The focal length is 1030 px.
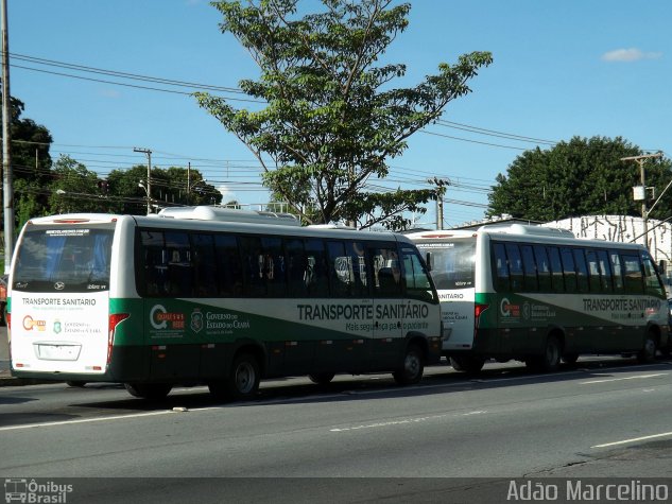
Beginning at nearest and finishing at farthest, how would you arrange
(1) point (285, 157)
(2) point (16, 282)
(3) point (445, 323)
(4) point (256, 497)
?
1. (4) point (256, 497)
2. (2) point (16, 282)
3. (3) point (445, 323)
4. (1) point (285, 157)

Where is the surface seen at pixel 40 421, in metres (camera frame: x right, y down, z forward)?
(-3.87, 2.23, 13.47)

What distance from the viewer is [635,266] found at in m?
27.9

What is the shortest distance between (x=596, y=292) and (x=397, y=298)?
8.08 meters

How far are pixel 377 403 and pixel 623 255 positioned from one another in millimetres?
13218

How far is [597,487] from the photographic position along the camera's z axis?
9.15 m

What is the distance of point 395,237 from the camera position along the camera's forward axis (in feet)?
66.1

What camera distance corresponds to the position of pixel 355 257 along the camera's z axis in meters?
19.1

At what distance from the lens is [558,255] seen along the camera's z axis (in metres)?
24.5

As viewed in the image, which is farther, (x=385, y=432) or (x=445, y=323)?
(x=445, y=323)

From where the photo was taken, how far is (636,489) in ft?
29.8

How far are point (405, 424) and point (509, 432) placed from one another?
54.7 inches

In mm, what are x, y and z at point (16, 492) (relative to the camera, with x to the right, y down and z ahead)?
(-2651, 1999, 8514)

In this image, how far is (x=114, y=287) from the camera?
1442cm

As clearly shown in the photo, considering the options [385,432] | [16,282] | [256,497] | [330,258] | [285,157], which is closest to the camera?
[256,497]

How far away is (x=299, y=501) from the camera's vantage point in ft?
27.4

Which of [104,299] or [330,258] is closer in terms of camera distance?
[104,299]

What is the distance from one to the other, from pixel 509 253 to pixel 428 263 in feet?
7.88

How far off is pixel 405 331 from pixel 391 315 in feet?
1.77

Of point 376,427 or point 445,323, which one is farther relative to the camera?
point 445,323

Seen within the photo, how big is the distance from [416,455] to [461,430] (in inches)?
87.3

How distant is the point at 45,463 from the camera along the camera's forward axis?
10.0 meters

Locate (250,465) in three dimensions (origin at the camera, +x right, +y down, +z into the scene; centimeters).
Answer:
(-85, 210, 1009)
